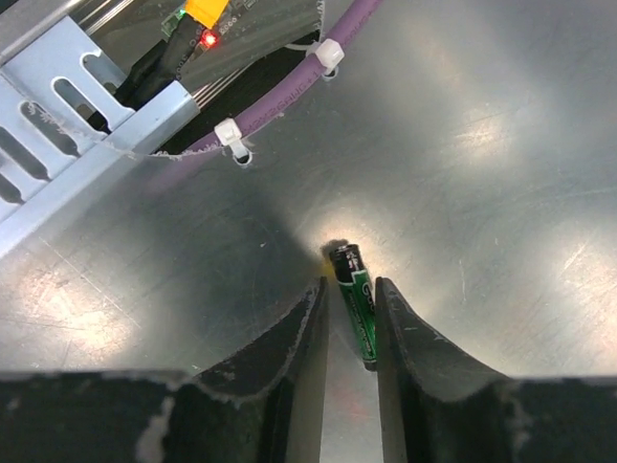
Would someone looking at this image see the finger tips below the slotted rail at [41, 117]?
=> yes
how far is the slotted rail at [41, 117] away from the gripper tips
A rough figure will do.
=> 10 centimeters
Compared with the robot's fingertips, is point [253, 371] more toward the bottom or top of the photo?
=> bottom
